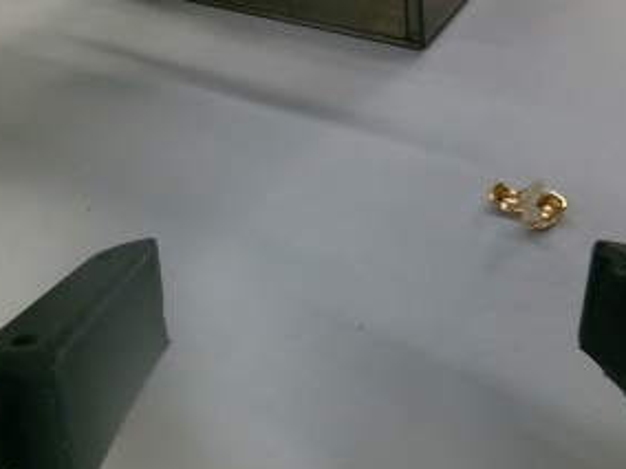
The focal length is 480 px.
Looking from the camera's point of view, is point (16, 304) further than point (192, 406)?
Yes

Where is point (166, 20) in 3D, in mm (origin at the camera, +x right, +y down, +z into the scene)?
(-90, -131, 293)

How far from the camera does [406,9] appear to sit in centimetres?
20.7

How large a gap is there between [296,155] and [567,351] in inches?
4.81

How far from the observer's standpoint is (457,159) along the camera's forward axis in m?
0.179

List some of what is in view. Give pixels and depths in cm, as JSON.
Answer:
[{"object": "gold trinket", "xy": [527, 203], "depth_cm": 15.3}]

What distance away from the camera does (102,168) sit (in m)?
0.222

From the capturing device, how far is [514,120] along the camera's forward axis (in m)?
0.183

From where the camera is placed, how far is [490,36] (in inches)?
8.53

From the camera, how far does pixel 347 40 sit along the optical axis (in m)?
0.239

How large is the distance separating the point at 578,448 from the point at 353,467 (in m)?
0.056

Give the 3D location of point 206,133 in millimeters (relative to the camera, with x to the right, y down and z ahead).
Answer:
(-49, -47, 220)

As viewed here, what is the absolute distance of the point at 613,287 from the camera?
0.083m

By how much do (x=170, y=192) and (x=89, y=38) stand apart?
167mm

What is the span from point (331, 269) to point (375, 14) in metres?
0.130

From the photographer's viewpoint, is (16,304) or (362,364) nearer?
(362,364)

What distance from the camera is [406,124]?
19.5 centimetres

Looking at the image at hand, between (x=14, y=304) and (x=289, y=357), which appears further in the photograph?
(x=14, y=304)
